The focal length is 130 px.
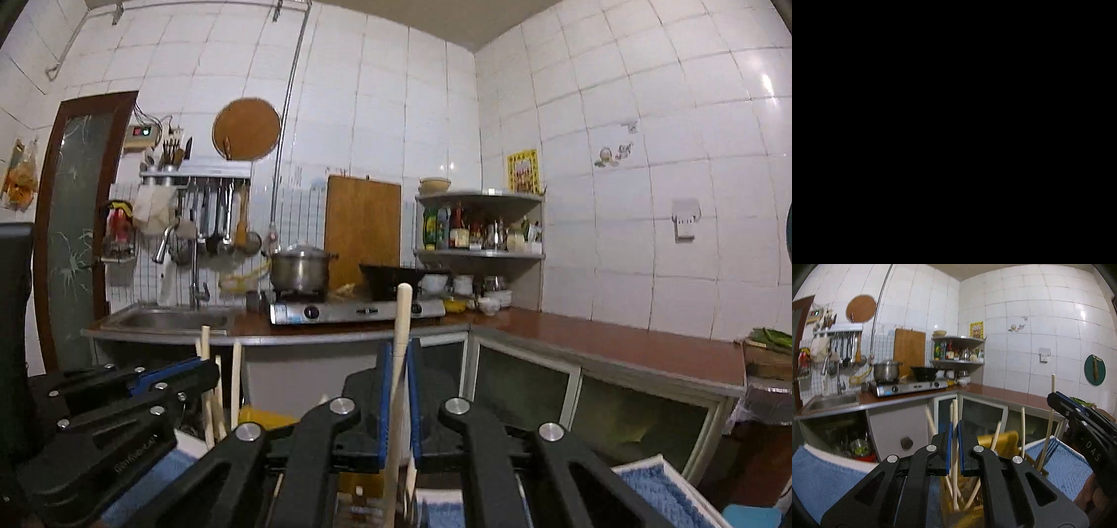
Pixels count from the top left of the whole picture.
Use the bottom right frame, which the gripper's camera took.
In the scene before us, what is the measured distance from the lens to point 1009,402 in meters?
0.944

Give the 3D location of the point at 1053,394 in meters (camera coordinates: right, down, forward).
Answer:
(0.116, 0.001, 0.113)

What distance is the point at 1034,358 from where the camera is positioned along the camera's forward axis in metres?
1.217

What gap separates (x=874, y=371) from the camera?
35.36 inches

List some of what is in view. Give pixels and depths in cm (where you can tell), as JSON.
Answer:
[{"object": "blue mat", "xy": [828, 477]}, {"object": "holder", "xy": [997, 443], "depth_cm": 16.5}, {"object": "fork", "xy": [1049, 450], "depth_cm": 32.9}]

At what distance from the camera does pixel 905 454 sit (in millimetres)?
1046

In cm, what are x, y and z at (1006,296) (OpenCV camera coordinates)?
(73.2, -135.9, 125.1)

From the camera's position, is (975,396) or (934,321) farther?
(934,321)

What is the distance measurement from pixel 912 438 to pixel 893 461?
3.779 feet

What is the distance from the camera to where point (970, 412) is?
127.3 centimetres

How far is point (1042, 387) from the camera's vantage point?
1.198m

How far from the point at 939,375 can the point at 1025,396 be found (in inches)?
42.87

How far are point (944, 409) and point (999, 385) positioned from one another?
82.3 centimetres

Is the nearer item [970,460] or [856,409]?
[970,460]

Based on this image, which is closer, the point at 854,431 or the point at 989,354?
the point at 854,431

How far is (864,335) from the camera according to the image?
37.53 inches

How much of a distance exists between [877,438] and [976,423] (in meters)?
0.934

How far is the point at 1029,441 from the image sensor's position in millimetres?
889
